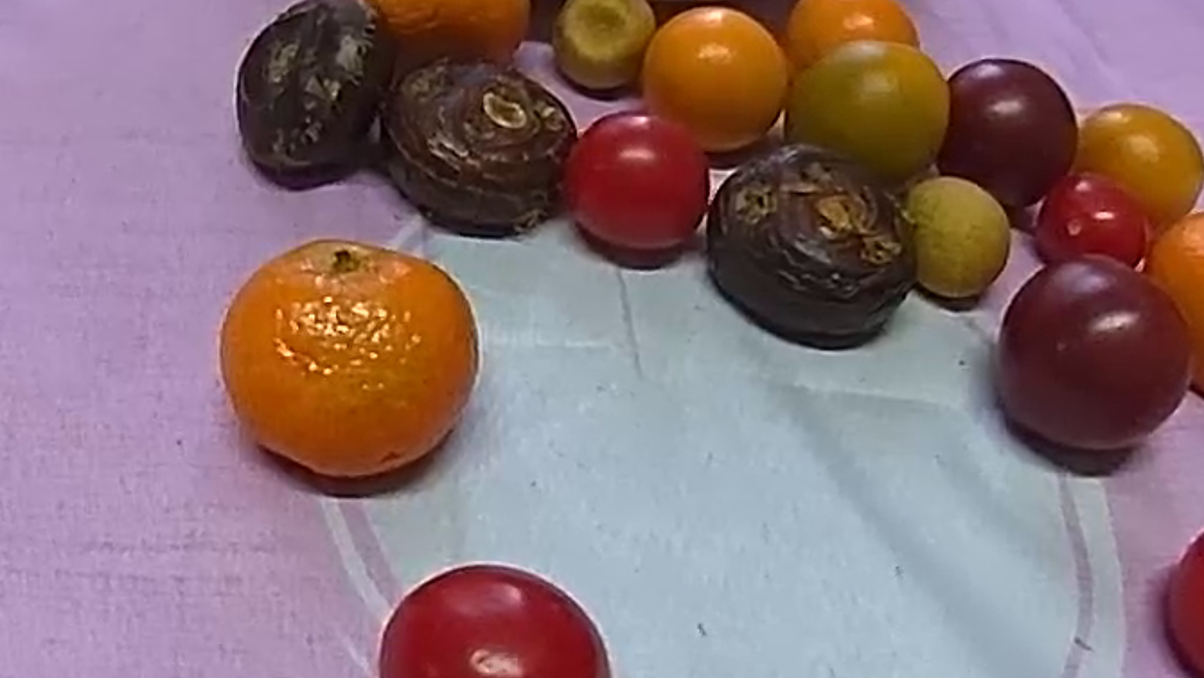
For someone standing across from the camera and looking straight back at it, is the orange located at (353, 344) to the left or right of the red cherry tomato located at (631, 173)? right
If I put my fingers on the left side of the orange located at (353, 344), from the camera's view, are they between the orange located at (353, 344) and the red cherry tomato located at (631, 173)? no
